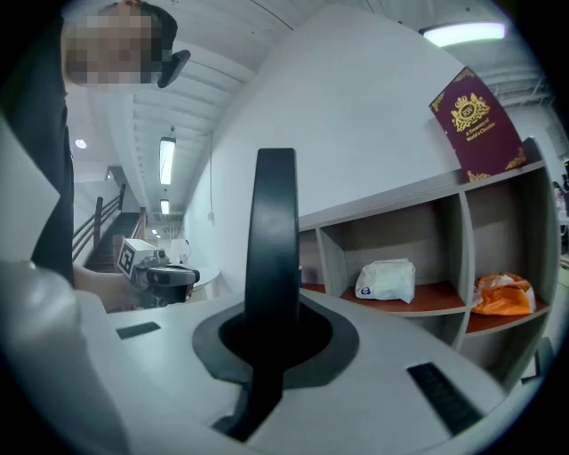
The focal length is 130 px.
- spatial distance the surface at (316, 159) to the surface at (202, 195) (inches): 74
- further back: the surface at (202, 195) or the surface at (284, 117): surface at (202, 195)
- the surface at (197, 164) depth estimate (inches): 86
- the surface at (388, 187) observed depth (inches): 12
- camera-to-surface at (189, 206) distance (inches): 111
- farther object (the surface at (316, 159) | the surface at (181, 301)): surface at (316, 159)
